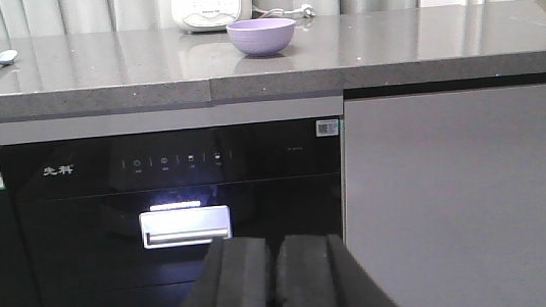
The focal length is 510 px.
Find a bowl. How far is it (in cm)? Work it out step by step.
Pixel: (266, 37)
Edges: (229, 39), (292, 35)
Size in the image = sqrt((292 - 229)^2 + (39 - 35)^2) = 63 px
Physical size: about 11.9 cm
Depth = focal length * physical size / size in the image = 510 * 11.9 / 63 = 96.3 cm
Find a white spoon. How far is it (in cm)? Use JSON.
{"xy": [5, 58], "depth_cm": 104.4}
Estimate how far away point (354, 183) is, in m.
0.939
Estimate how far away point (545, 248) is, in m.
1.028
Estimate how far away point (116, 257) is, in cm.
96.0
